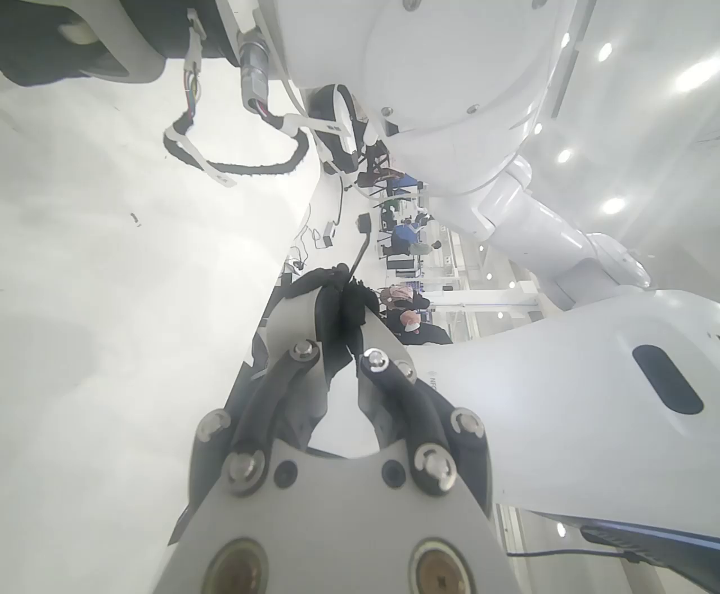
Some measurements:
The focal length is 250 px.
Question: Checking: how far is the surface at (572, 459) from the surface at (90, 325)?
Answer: 0.466 m

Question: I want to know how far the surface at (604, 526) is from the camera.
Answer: 0.256 m

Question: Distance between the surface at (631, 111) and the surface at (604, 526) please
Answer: 5.132 m

